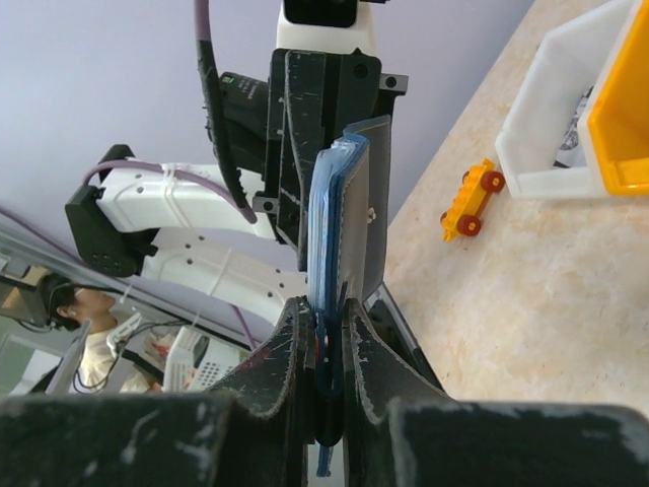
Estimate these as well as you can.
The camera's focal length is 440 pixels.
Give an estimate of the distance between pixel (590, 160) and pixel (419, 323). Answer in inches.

11.8in

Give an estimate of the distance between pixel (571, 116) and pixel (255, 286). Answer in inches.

16.0in

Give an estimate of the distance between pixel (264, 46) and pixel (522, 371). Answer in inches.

24.8in

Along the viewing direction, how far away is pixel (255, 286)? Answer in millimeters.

526mm

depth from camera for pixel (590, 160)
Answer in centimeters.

35.9cm

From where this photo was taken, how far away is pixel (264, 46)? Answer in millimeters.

736mm

